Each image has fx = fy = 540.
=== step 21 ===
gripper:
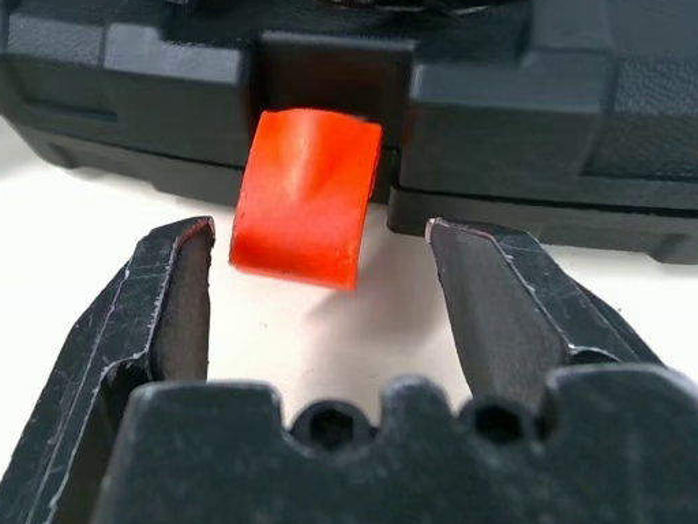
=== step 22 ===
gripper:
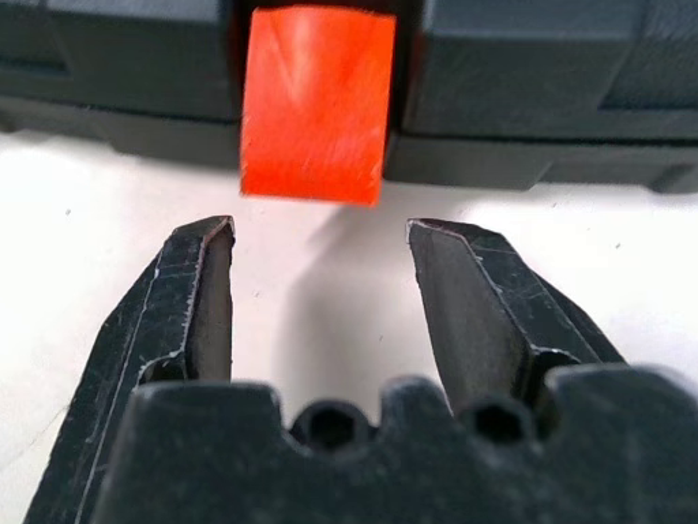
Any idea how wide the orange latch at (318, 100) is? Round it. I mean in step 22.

0.03 m

